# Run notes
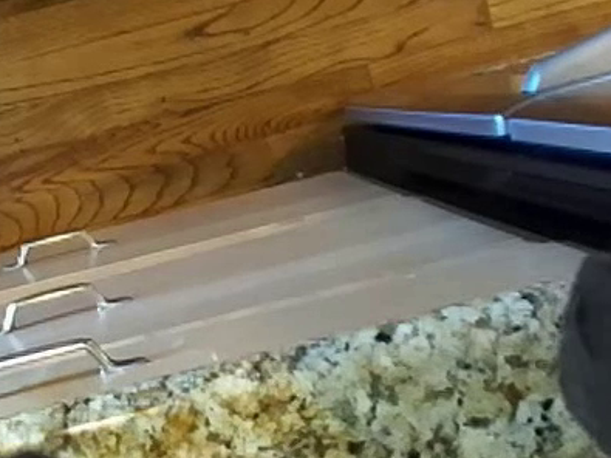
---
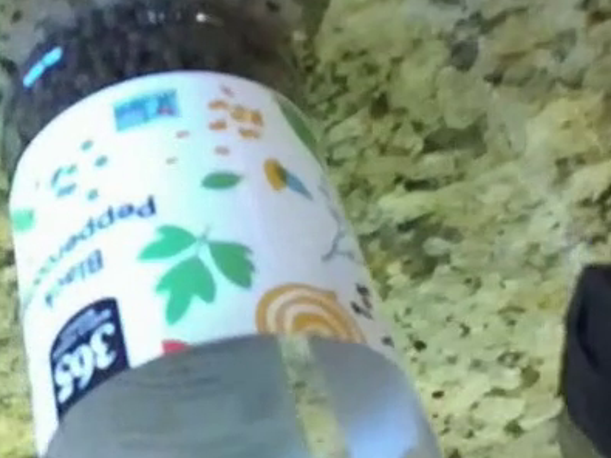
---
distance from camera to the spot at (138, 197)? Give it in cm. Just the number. 20
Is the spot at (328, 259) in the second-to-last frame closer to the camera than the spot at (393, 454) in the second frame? no
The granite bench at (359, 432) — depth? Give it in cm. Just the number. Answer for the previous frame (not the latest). 60
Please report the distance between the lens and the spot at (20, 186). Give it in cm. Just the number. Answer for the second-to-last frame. 151
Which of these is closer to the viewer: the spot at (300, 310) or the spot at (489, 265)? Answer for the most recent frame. spot at (300, 310)
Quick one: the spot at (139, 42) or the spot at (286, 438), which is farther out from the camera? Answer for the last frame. spot at (139, 42)
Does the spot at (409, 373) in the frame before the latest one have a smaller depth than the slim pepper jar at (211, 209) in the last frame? no
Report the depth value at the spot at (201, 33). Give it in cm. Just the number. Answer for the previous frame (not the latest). 152
